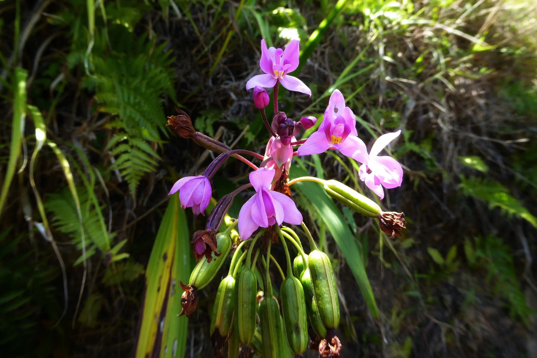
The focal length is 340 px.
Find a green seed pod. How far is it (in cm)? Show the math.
Location: (294, 315)
Edges: (290, 275), (298, 353)
Apparent span = √((298 - 290)² + (353 - 275)²) = 78 px
Physical span ≈ 4.1 cm
Distance from the camera = focal length × physical span / apparent span = 340 × 4.1 / 78 = 17.9 cm
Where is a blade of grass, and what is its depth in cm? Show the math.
Location: (39, 201)
Edges: (29, 105), (63, 316)
Apparent span = √((63 - 29)² + (316 - 105)²) = 214 px
Physical span ≈ 15.7 cm
Distance from the camera = focal length × physical span / apparent span = 340 × 15.7 / 214 = 24.9 cm
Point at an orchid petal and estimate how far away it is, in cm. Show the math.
Location: (247, 220)
Edges: (244, 240), (254, 194)
Apparent span = √((254 - 244)² + (240 - 194)²) = 47 px
Physical span ≈ 2.2 cm
Distance from the camera = focal length × physical span / apparent span = 340 × 2.2 / 47 = 15.9 cm
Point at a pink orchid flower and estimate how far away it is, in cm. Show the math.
Location: (266, 206)
Edges: (245, 239), (274, 170)
Apparent span = √((274 - 245)² + (239 - 170)²) = 75 px
Physical span ≈ 3.5 cm
Distance from the camera = focal length × physical span / apparent span = 340 × 3.5 / 75 = 15.9 cm
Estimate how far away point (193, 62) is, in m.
0.336
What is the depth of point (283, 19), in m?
0.344
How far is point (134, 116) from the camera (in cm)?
27.5
